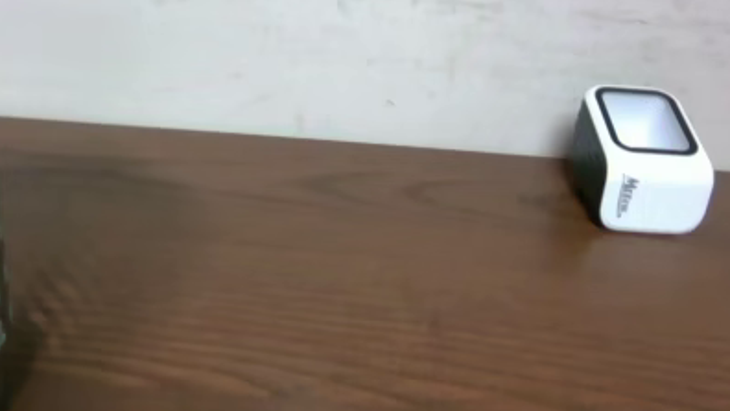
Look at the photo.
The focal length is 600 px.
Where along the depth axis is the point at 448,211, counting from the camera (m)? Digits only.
0.502
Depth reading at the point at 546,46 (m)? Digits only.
0.563
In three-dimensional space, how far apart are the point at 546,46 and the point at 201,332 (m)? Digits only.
0.404
